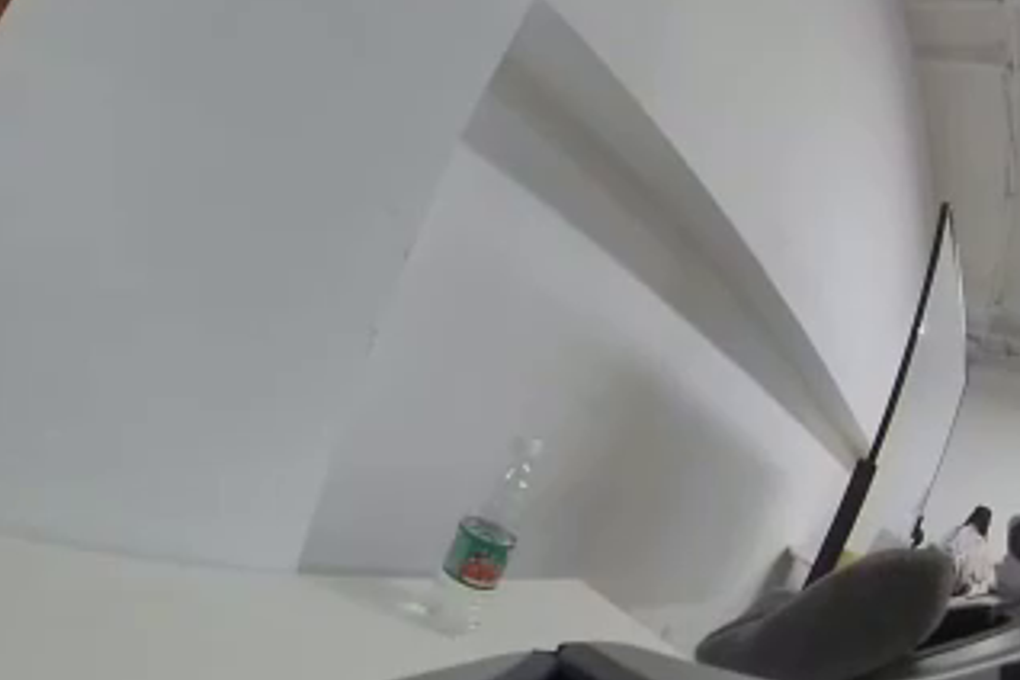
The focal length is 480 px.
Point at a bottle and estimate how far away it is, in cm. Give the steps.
Location: (489, 534)
Endpoints: (446, 631), (529, 436)
Apparent size = sqrt((529 - 446)**2 + (631 - 436)**2) = 212 px
Physical size ~ 22.7 cm
Depth = focal length * physical size / apparent size = 480 * 22.7 / 212 = 51.4 cm
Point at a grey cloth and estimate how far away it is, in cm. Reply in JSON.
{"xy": [861, 620], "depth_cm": 11.4}
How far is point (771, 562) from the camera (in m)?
2.07
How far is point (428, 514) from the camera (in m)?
0.75
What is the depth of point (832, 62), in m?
1.09
